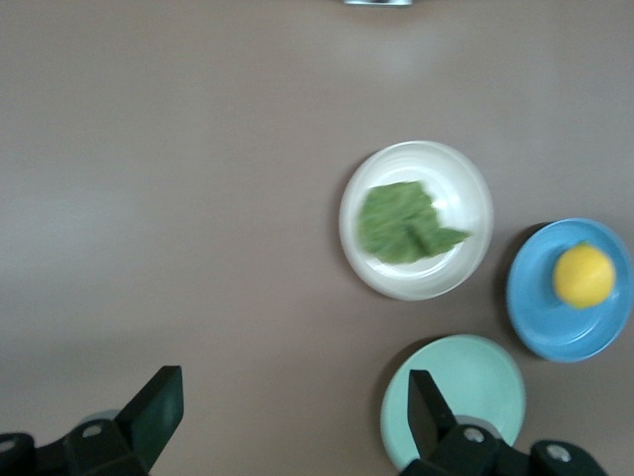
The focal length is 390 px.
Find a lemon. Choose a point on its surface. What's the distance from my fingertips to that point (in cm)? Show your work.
Where the fingertips would meet: at (296, 387), depth ≈ 16.4 cm
Lemon: at (584, 275), depth ≈ 47.9 cm
Ahead = object depth - fingertip depth = 47.9 - 16.4 = 31.5 cm
Right of the fingertips ≈ 34.4 cm
Down from the fingertips ≈ -2.1 cm
Distance = √(ahead² + right² + down²) = √(31.5² + 34.4² + (-2.1)²) = 46.7 cm
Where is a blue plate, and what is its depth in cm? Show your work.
Pixel: (562, 332)
Edge pixels: (569, 219), (569, 361)
Size in the image = 361 - 219 = 142 px
Physical size ≈ 19.2 cm
Distance = focal length × physical size / size in the image = 390 × 19.2 / 142 = 52.7 cm
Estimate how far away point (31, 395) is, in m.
0.423
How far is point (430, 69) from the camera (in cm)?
51.1
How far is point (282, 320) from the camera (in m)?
0.473
